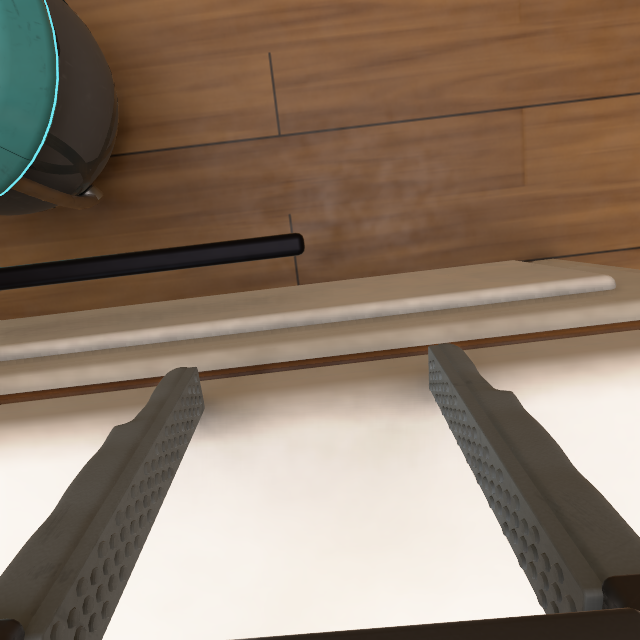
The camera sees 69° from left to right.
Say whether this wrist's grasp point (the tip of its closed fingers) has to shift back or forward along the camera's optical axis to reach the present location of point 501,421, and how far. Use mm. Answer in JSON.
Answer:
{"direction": "back", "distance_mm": 55}

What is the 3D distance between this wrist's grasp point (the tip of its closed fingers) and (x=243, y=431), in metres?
0.034

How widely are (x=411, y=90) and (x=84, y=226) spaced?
0.651 m

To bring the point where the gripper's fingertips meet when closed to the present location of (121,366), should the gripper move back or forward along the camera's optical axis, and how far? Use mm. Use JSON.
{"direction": "forward", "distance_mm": 56}

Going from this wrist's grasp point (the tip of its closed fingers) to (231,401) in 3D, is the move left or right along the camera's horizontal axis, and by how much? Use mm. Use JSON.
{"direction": "left", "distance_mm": 32}

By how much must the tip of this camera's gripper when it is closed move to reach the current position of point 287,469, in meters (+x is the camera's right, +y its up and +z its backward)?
(-0.010, -0.035, -0.007)

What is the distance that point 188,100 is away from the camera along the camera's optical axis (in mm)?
836

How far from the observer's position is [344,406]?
6.83 inches

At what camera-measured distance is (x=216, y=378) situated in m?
0.216

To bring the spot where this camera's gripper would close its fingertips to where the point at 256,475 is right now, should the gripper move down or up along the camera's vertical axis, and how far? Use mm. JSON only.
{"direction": "down", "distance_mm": 38}

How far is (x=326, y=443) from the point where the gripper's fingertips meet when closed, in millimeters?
26

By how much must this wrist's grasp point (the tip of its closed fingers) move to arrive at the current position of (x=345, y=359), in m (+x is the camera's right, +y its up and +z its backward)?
(0.014, 0.002, -0.049)

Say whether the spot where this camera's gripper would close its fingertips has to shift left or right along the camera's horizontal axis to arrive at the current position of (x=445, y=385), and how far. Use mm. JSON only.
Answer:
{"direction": "right", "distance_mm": 40}

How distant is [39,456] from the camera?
0.566 feet

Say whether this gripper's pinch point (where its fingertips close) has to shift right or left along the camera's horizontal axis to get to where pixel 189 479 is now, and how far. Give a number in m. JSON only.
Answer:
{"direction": "left", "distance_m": 0.047}

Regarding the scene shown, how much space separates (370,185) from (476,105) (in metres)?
0.236

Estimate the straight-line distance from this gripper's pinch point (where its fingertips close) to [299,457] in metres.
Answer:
0.032

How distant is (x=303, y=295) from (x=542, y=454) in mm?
228

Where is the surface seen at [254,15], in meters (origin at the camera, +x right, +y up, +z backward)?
(-0.114, 0.529, -0.812)

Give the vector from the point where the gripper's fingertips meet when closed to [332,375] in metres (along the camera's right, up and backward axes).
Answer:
(0.007, -0.002, -0.024)
